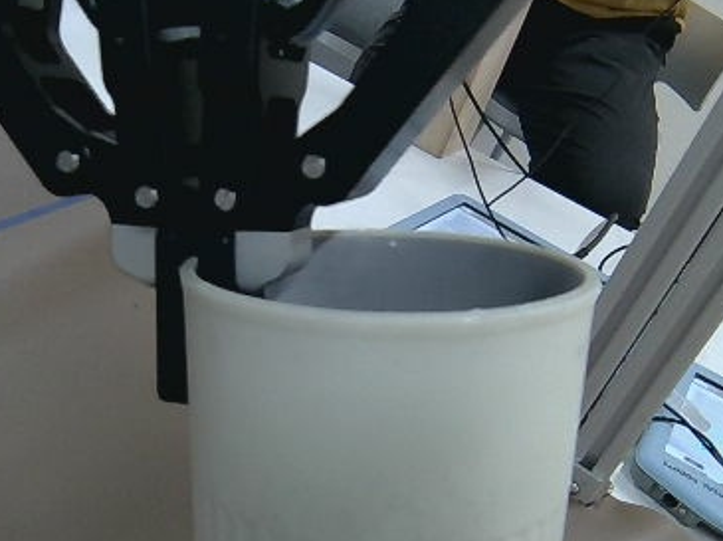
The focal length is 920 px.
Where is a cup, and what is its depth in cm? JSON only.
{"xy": [383, 401], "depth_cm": 18.2}
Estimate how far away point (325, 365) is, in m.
0.182
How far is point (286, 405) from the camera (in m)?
0.188
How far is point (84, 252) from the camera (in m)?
0.654
